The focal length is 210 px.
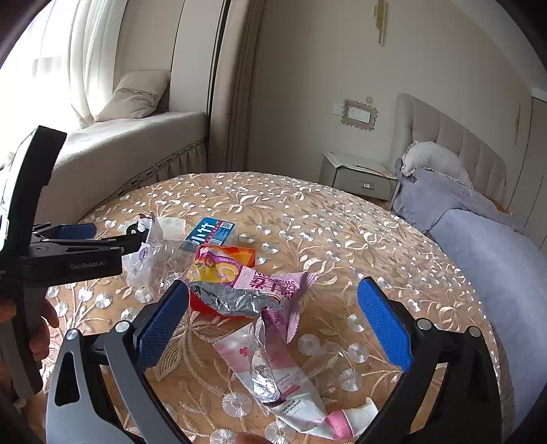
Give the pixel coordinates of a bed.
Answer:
(485,245)

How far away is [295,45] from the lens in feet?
3.378

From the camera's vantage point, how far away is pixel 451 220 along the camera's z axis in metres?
0.739

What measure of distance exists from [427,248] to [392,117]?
135.9 cm

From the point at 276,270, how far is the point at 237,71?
973 mm

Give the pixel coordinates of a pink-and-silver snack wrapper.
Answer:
(245, 286)

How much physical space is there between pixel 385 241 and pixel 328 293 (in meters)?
0.191

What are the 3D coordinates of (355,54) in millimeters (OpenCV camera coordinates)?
(576, -1201, 1032)

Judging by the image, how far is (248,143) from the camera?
56.15 inches

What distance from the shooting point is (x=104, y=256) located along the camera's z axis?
0.112m

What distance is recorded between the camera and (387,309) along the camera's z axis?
0.253ft

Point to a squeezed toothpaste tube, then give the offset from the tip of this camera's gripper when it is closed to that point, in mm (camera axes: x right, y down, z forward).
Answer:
(286, 386), offset (10, 102, 11)

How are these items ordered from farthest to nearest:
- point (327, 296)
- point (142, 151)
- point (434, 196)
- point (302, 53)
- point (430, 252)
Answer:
1. point (302, 53)
2. point (434, 196)
3. point (142, 151)
4. point (430, 252)
5. point (327, 296)

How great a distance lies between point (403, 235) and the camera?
1.262 feet

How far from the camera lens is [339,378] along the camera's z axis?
0.489 feet

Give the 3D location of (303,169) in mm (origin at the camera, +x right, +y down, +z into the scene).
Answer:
(225, -413, 1529)

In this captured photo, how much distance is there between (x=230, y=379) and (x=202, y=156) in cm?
101.0

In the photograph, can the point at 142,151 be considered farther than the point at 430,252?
Yes

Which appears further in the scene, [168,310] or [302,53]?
[302,53]

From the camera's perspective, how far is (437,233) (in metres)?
0.825
